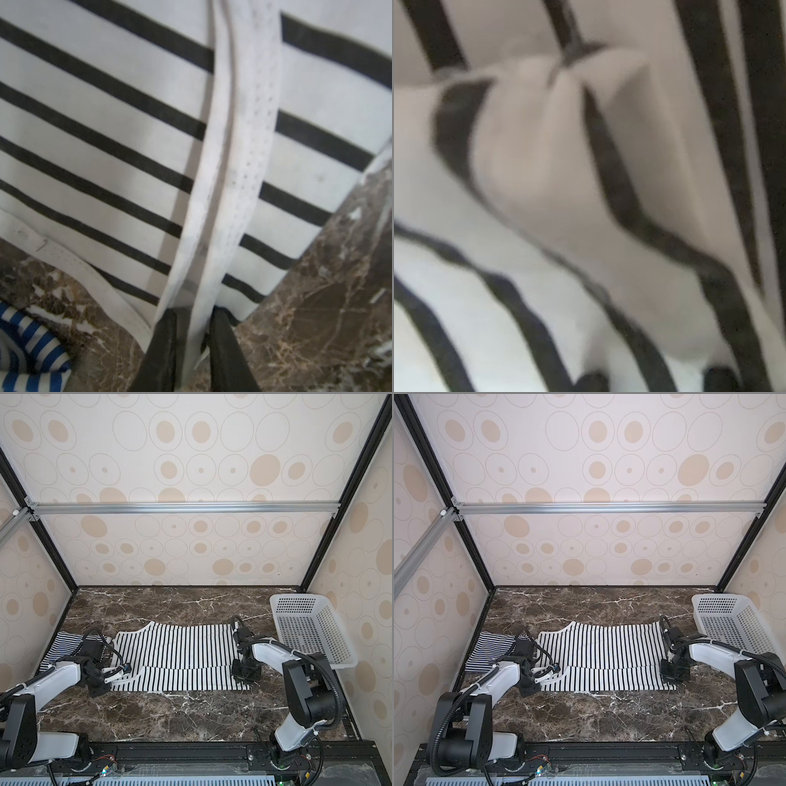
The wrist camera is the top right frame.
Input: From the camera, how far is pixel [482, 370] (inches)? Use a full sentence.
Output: From the lens, pixel [482, 370] is about 4.4 in away.
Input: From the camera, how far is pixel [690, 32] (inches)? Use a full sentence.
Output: From the lens, pixel [690, 32] is about 2.5 in away.
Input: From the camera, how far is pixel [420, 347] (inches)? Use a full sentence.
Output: From the lens, pixel [420, 347] is about 4.4 in away.
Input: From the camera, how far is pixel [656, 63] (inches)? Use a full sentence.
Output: From the lens, pixel [656, 63] is about 2.6 in away.
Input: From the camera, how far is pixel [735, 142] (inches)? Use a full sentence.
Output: From the lens, pixel [735, 142] is about 2.8 in away.
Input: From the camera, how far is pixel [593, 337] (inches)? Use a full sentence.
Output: From the lens, pixel [593, 337] is about 3.8 in away.
